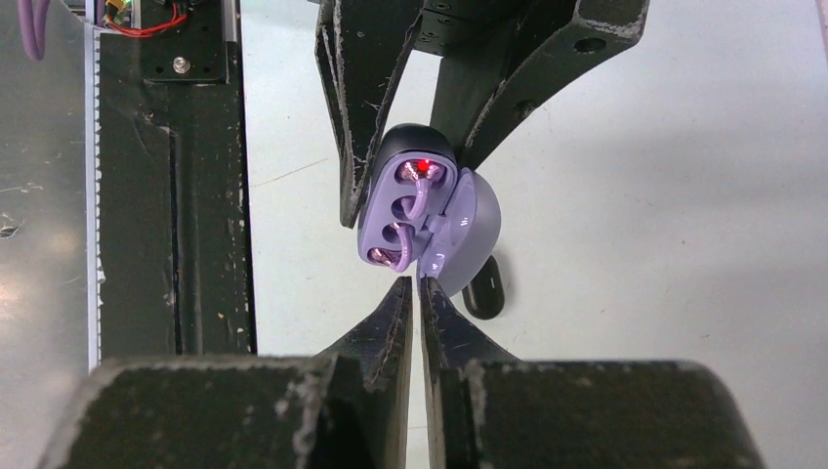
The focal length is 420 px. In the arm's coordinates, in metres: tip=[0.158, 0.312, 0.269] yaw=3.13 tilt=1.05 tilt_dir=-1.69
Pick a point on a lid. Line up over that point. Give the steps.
Lid: at (467, 227)
Spot straight below the gripper: (367, 294)
Offset right in the picture ≈ 0.015 m
Offset up in the picture ≈ 0.018 m
Picture right, in the arm's axes = (cos(yaw), sin(yaw)) = (cos(3.13), sin(3.13)) = (-1.000, 0.012)
Picture up, in the arm's axes = (-sin(yaw), cos(yaw)) = (-0.012, -1.000)
Move = offset right × picture right + offset up × picture up = 0.015 × (-1.000, 0.012) + 0.018 × (-0.012, -1.000) = (-0.015, -0.018) m
New position = tip + move = (0.158, 0.312) + (-0.015, -0.018) = (0.143, 0.294) m
Distance to move = √((-0.015)² + (-0.018)²) = 0.023 m
Lined up before the move (within 0.02 m)? 0.023 ≥ 0.02, so no
